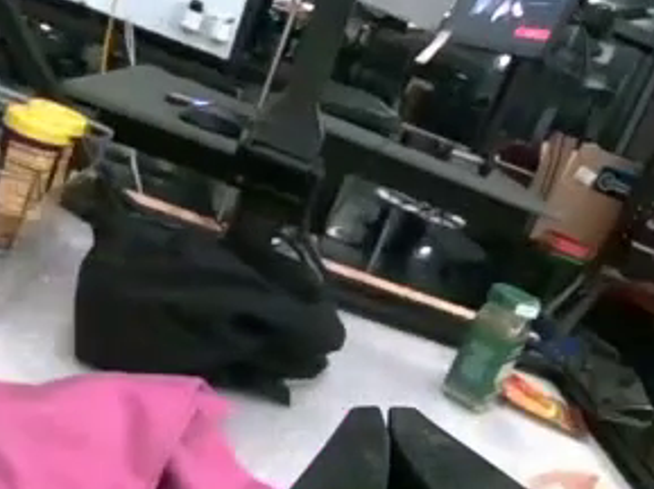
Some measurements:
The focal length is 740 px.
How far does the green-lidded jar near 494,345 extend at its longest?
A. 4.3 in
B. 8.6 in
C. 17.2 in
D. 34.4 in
A
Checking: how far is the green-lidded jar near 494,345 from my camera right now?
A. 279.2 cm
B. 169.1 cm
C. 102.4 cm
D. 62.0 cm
D
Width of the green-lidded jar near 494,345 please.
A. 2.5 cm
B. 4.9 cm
B
